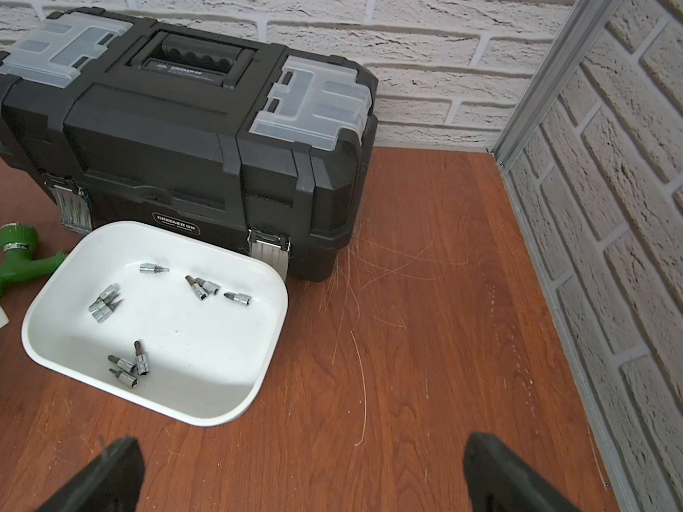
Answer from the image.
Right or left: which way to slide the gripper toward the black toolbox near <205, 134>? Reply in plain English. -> The black toolbox near <205, 134> is positioned to the gripper's left.
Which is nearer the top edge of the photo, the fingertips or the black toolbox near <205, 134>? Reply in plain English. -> The black toolbox near <205, 134> is closer to the top edge than the fingertips.
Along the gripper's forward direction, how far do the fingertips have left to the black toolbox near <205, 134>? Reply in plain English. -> Along the tool axis, the black toolbox near <205, 134> sits beyond the tool tip by 26.8 centimeters.
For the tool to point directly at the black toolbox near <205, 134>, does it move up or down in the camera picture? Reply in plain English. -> The gripper, to aim squarely at the black toolbox near <205, 134>, must move in the image up.
